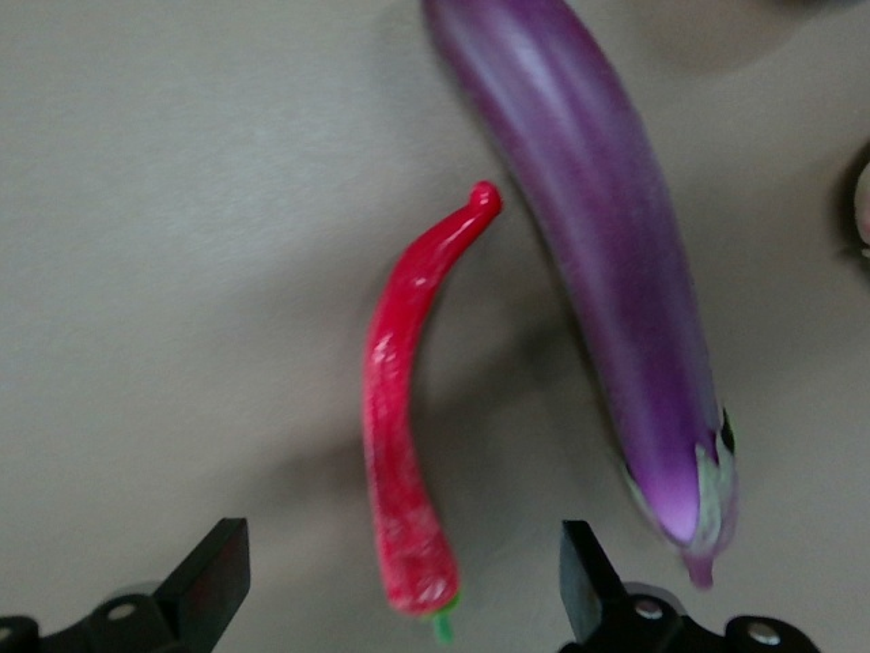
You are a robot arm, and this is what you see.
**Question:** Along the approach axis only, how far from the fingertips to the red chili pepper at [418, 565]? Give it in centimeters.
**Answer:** It's 2.3 cm.

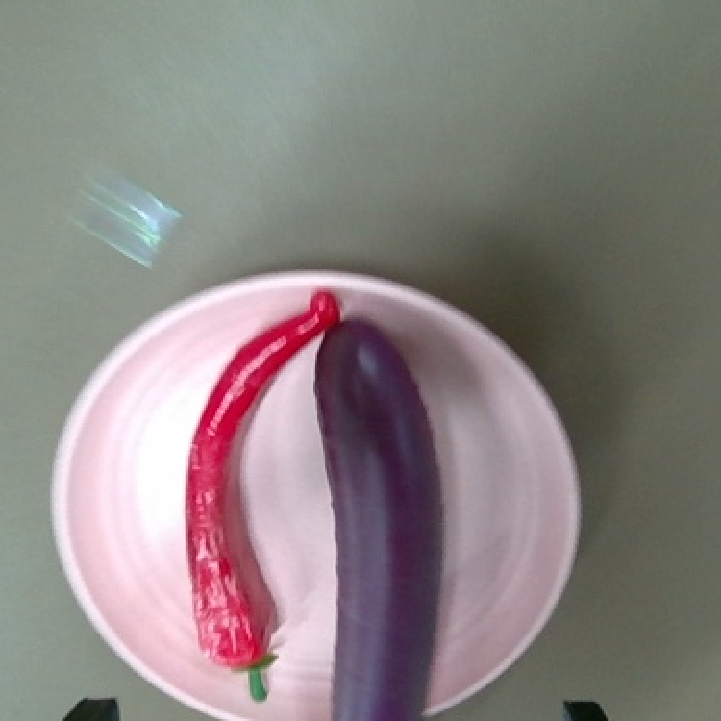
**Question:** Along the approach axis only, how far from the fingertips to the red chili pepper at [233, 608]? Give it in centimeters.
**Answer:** It's 12.7 cm.

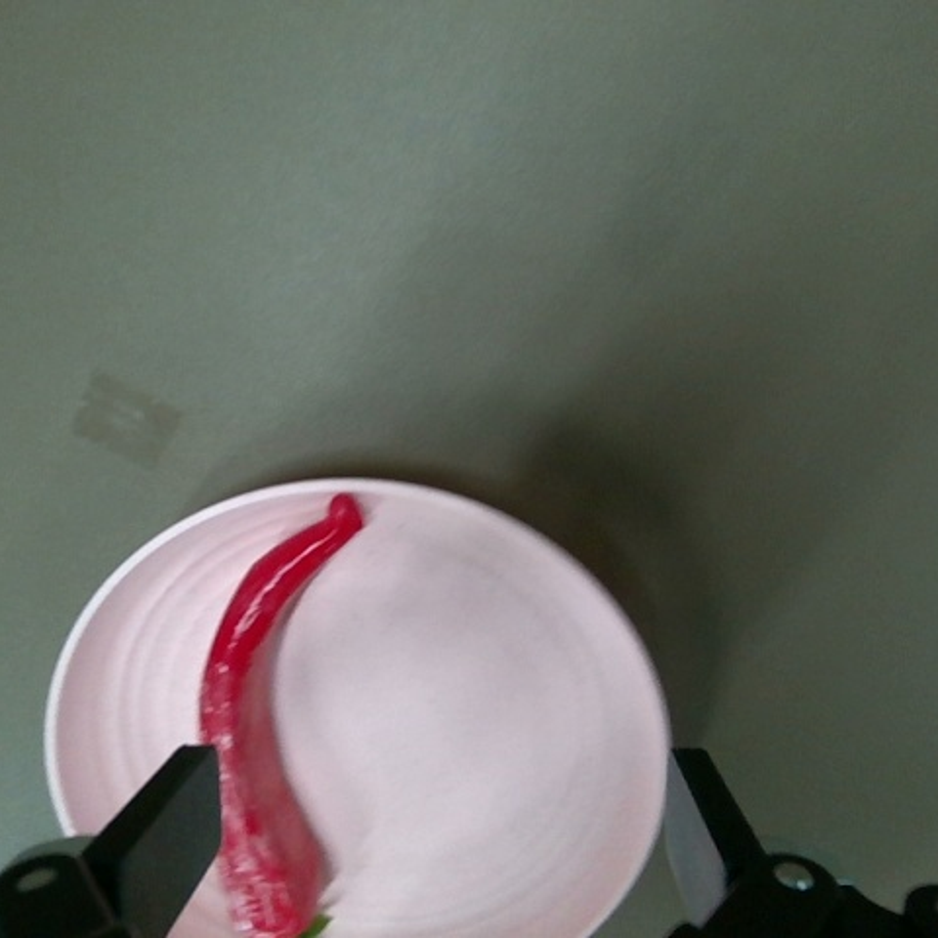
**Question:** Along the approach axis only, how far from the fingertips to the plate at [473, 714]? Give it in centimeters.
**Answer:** It's 9.4 cm.

